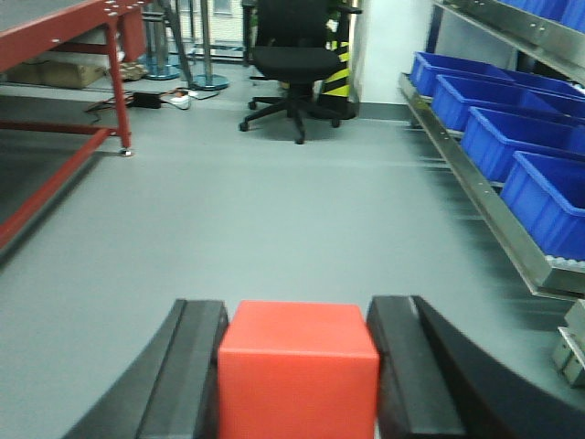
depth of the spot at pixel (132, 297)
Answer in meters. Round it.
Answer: 1.5 metres.
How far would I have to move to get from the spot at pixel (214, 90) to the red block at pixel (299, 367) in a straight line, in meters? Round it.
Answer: 3.5 metres.
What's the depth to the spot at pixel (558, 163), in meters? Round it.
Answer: 1.5 metres.
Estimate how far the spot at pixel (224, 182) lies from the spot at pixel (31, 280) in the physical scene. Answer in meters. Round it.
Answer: 0.9 metres.
